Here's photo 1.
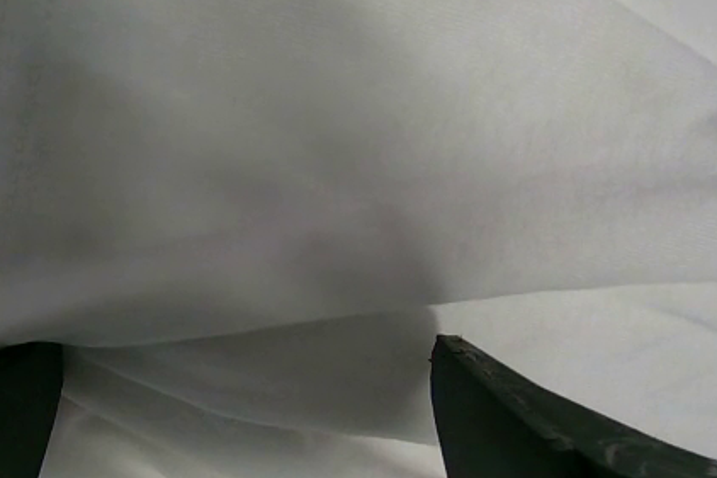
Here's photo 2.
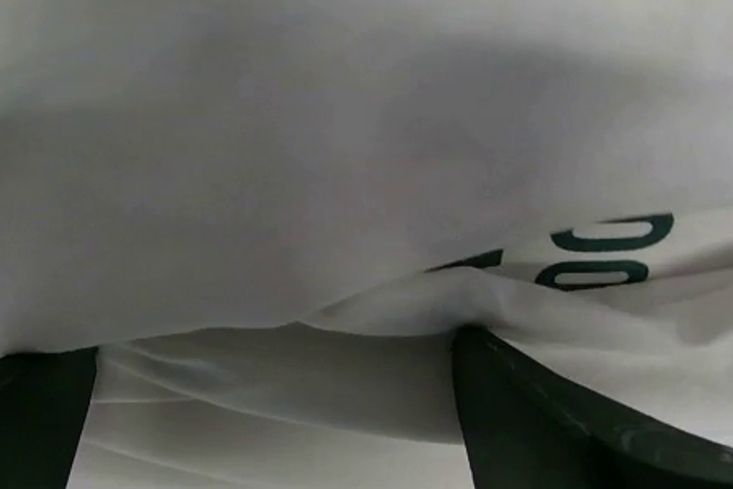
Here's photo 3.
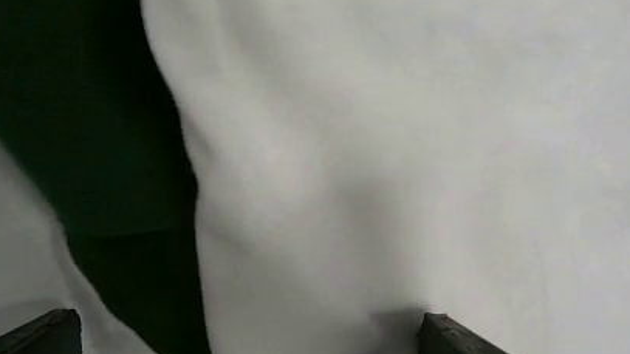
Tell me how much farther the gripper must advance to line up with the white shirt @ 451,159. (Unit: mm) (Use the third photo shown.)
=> 31 mm
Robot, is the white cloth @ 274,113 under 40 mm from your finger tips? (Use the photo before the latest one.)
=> no
